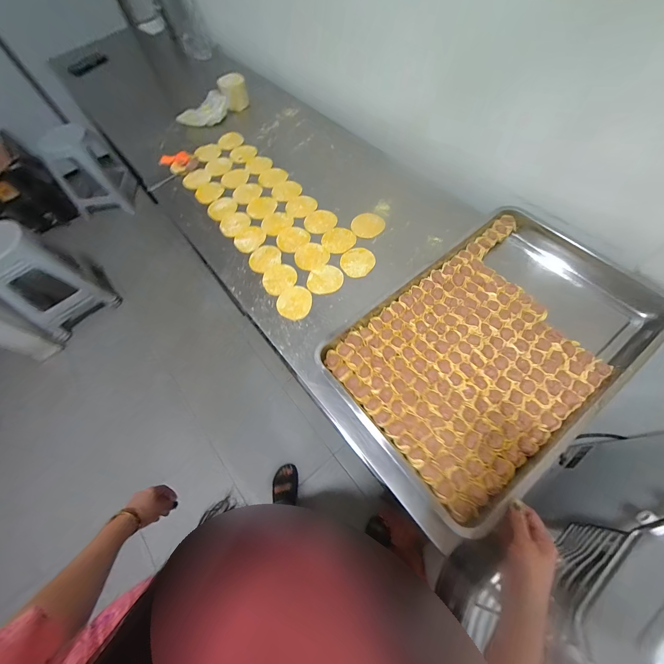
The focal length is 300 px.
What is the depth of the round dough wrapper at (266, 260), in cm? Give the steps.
Endpoints: (250, 268), (278, 249)
Actual size ≈ 8.6 cm
Apparent size = √((278 − 250)² + (268 − 249)²) = 34 px
Distance = focal length × actual size / apparent size = 300 × 8.6 / 34 = 75.9 cm
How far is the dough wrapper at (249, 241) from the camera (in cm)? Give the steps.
Endpoints: (237, 249), (262, 229)
Actual size ≈ 8.5 cm
Apparent size = √((262 − 237)² + (249 − 229)²) = 32 px
Distance = focal length × actual size / apparent size = 300 × 8.5 / 32 = 79.7 cm
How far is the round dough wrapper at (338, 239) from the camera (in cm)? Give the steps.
Endpoints: (321, 240), (356, 240)
Actual size ≈ 8.9 cm
Apparent size = 356 − 321 = 35 px
Distance = focal length × actual size / apparent size = 300 × 8.9 / 35 = 76.3 cm
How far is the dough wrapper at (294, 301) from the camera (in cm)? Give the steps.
Endpoints: (276, 302), (312, 302)
Actual size ≈ 8.3 cm
Apparent size = 312 − 276 = 36 px
Distance = focal length × actual size / apparent size = 300 × 8.3 / 36 = 69.2 cm
